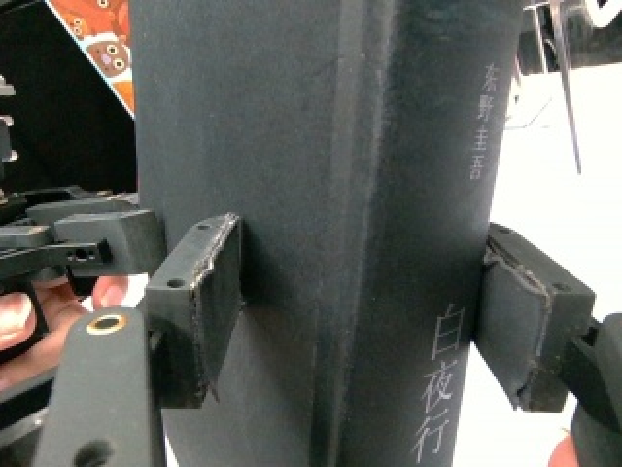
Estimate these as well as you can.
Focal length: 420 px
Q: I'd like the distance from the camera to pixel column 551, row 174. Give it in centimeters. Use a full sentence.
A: Measured from the camera, pixel column 551, row 174 is 29.2 cm away.
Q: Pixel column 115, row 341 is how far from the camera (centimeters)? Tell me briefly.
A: Pixel column 115, row 341 sits 6.3 cm from the camera.
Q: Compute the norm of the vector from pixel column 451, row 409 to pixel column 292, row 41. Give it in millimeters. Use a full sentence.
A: The direct distance between pixel column 451, row 409 and pixel column 292, row 41 works out to 79 mm.
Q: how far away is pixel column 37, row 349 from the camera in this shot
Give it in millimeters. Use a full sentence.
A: From the lens, pixel column 37, row 349 is about 216 mm away.
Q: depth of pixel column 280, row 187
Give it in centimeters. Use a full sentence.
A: The distance between the lens and pixel column 280, row 187 is 8.3 cm.
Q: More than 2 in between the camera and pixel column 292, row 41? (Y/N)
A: Y
